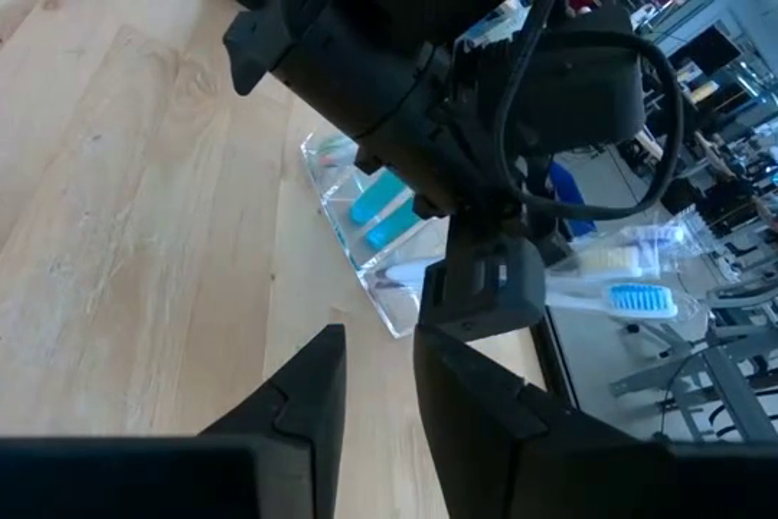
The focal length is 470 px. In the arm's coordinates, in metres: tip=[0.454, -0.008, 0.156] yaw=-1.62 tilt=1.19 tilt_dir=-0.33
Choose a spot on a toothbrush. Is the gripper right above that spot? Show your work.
Toothbrush: at (630, 300)
Where the gripper would land: (155, 499)
Offset right in the image ≈ 0.166 m
Offset up in the image ≈ 0.083 m
Image right, in the arm's axes = (cos(yaw), sin(yaw)) = (cos(-1.62), sin(-1.62)) = (-0.049, -0.999)
Image up, in the arm's axes = (-sin(yaw), cos(yaw)) = (0.999, -0.049)
Move = offset right × image right + offset up × image up = 0.166 × (-0.049, -0.999) + 0.083 × (0.999, -0.049) = (0.075, -0.170) m
Target = tip + move = (0.454, -0.008) + (0.075, -0.170) = (0.529, -0.178) m
Distance to move = √(0.075² + (-0.170)²) = 0.186 m
Lined up (within 0.02 m)? 0.186 ≥ 0.02, so no
